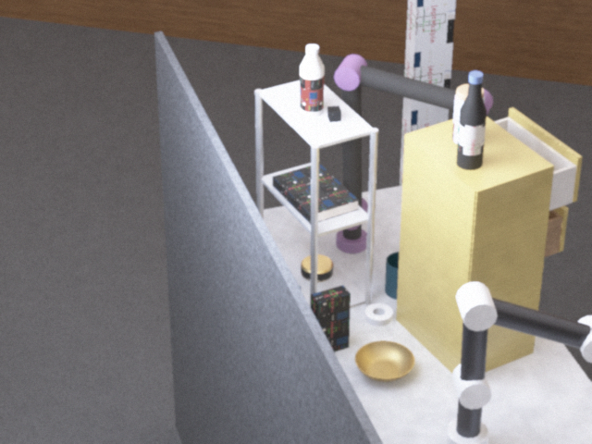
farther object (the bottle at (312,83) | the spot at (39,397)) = The spot at (39,397)
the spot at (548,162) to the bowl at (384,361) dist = 65 centimeters
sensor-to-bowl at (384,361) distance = 384 centimeters
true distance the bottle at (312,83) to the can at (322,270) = 57 centimeters
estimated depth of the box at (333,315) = 380 centimeters
